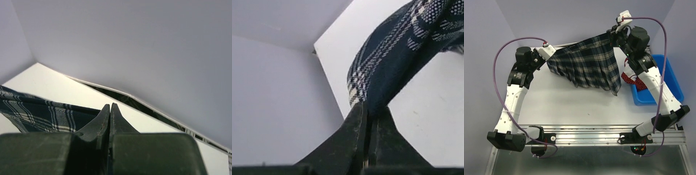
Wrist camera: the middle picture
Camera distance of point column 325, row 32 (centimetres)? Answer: 71 cm.
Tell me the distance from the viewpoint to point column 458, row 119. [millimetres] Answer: 455 mm.
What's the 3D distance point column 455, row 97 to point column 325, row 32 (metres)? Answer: 0.36 m.
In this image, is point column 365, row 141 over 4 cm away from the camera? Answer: Yep.
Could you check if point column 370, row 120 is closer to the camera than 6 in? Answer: Yep.
